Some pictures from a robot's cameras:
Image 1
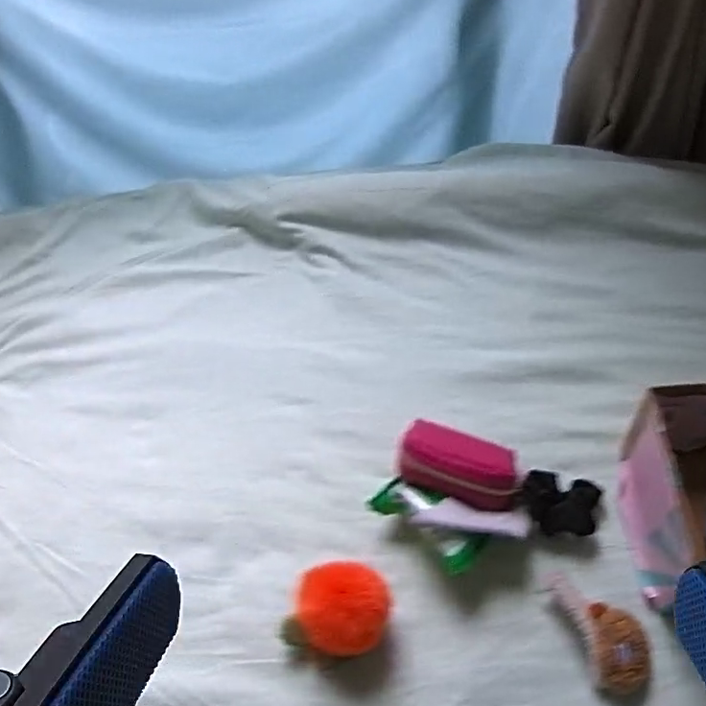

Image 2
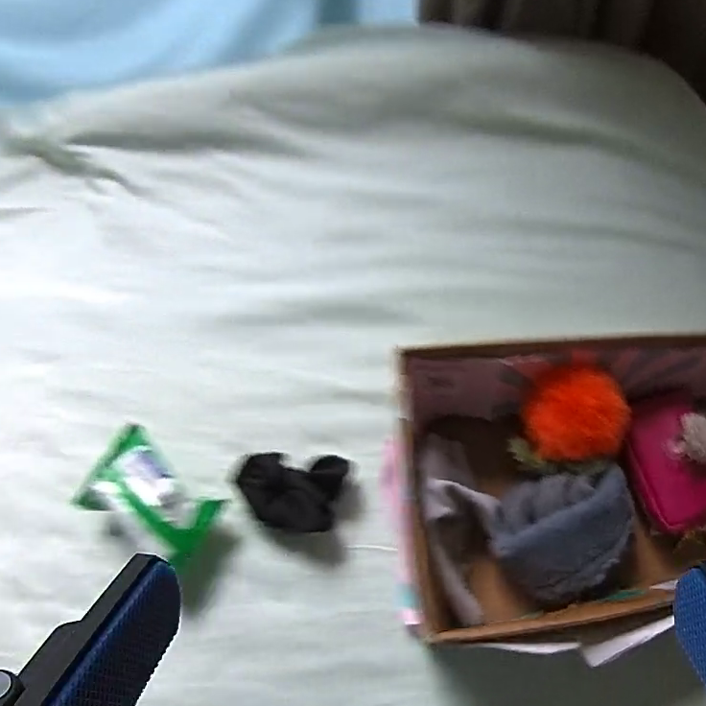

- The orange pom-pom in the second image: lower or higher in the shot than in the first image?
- Higher.
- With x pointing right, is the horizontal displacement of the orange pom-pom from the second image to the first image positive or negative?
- Negative.
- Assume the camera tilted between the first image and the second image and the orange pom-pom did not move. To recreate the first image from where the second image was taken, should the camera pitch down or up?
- Up.
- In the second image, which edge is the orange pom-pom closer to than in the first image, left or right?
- Right.
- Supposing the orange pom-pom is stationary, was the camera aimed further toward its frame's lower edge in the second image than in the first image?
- Yes.
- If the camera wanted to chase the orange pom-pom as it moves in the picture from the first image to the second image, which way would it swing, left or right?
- Right.
